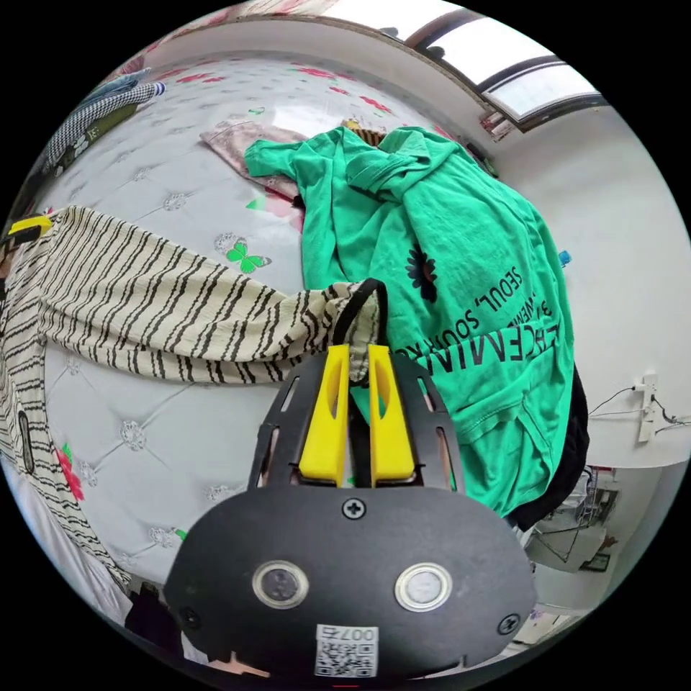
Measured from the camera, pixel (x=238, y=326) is 18 cm away.
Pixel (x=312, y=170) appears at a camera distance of 22 cm.
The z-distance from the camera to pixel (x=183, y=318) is 16 cm.
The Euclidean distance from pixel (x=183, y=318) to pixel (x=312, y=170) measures 26 cm.
